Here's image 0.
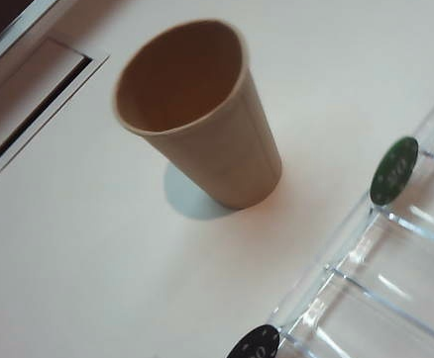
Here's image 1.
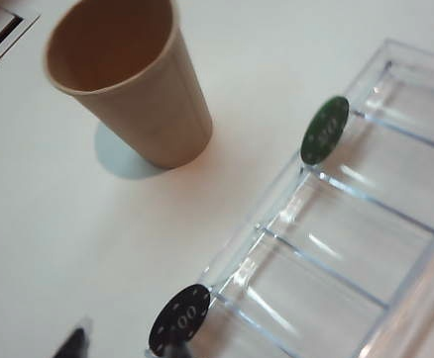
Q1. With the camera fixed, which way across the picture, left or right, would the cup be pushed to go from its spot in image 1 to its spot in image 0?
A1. right

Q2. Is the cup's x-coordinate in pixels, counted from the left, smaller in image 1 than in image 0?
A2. yes

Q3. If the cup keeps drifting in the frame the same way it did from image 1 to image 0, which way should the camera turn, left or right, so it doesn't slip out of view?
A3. right

